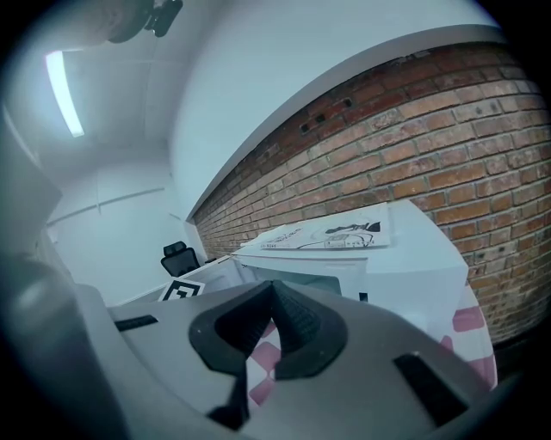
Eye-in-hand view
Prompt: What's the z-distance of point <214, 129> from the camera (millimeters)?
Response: 664 mm.

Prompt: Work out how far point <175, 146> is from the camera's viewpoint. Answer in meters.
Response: 1.46 m.

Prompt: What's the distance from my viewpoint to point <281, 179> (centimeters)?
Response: 62 cm.

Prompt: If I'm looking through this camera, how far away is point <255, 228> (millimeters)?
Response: 883 mm.

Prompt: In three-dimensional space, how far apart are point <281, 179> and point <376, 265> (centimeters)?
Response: 58 cm.

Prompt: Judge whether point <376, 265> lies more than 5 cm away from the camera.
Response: Yes.

